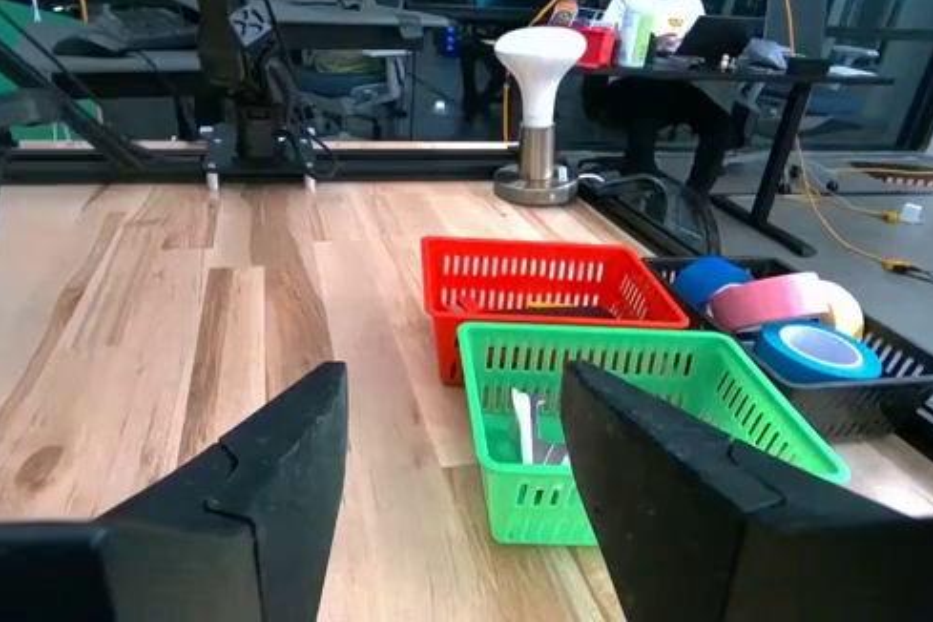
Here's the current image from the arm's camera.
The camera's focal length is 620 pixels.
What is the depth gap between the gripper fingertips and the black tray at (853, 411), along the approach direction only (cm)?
19.3 cm.
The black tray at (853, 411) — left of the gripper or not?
Nope.
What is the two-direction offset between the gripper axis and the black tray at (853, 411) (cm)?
Right: 23.4 cm, down: 12.9 cm.
